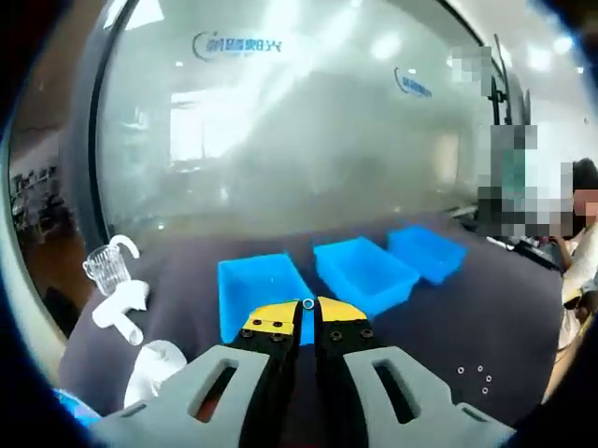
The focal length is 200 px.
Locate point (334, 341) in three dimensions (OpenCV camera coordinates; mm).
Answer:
(12, 50, 67)

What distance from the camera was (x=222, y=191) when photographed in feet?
1.50

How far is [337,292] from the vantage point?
0.29m

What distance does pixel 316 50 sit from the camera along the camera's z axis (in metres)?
0.41

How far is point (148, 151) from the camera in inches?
13.78

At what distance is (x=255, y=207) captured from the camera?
19.78 inches

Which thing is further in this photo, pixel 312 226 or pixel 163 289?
pixel 312 226

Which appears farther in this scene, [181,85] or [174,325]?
[181,85]

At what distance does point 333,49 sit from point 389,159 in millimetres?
406

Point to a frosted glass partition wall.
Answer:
[308,131]

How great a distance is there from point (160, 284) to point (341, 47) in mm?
761

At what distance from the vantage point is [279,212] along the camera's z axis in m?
0.53

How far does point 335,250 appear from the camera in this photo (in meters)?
0.37

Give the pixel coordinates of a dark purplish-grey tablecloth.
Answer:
(487,299)

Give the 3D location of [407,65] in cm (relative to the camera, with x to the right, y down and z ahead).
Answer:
(39.8, -58.2, 52.3)

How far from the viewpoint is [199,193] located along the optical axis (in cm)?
43.7

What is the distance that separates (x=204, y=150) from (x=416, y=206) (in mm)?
796

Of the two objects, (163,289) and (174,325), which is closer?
(174,325)

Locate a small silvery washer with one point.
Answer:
(308,303)

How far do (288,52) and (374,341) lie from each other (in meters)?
0.58
